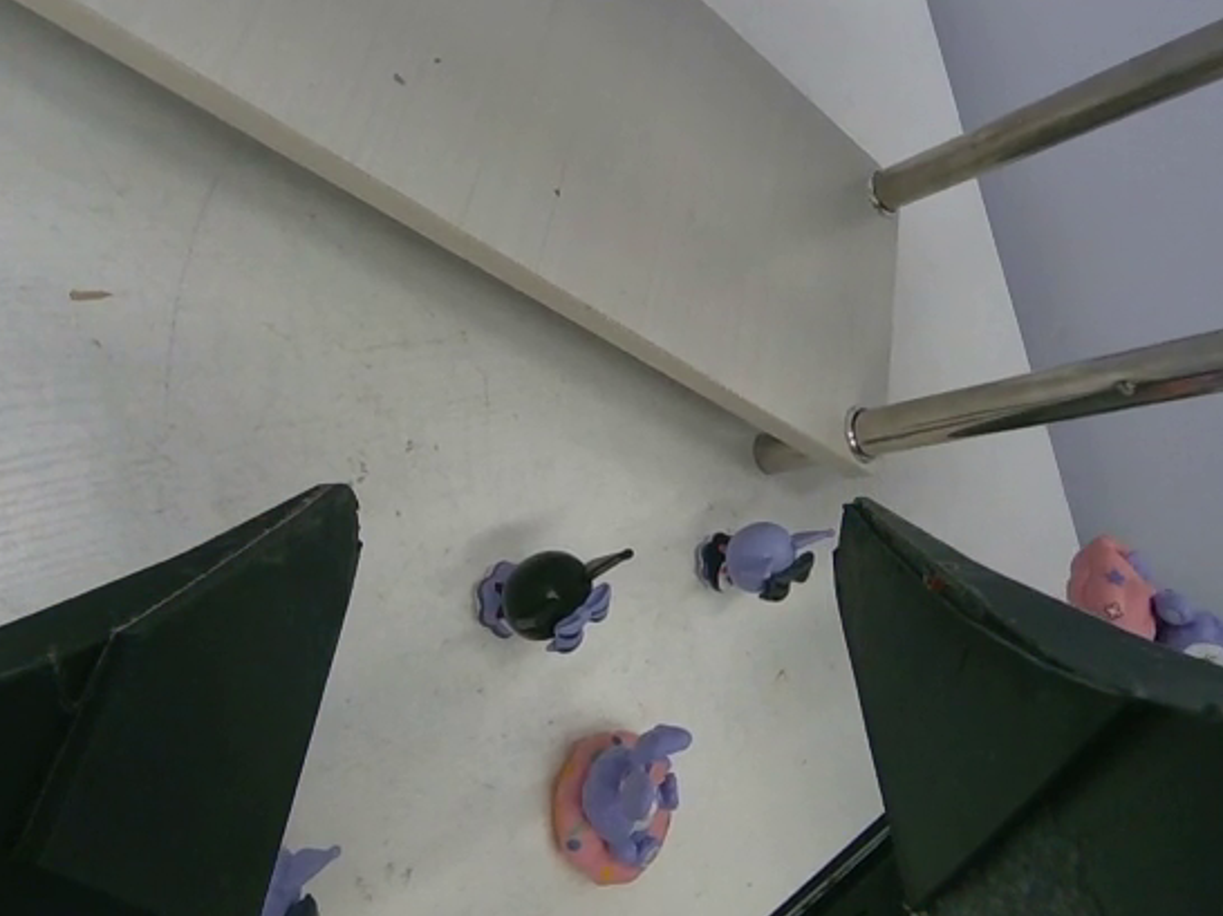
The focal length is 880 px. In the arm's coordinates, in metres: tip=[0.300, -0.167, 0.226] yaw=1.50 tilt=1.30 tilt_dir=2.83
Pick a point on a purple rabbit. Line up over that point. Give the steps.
Purple rabbit: at (623, 798)
Spot straight below the gripper: (210, 603)
Gap right in the picture ≈ 0.150 m
Gap up in the picture ≈ -0.065 m
Picture right, in the arm's axes = (cos(yaw), sin(yaw)) = (cos(1.50), sin(1.50)) = (0.071, 0.997)
Picture up, in the arm's axes = (-sin(yaw), cos(yaw)) = (-0.997, 0.071)
Move = gap right × picture right + gap up × picture up = 0.150 × (0.071, 0.997) + (-0.065) × (-0.997, 0.071) = (0.075, 0.145) m
Target = tip + move = (0.300, -0.167) + (0.075, 0.145) = (0.375, -0.022) m
Distance to move = √(0.075² + 0.145²) = 0.163 m
Lined up to begin with (within 0.02 m)? 0.163 ≥ 0.02, so no
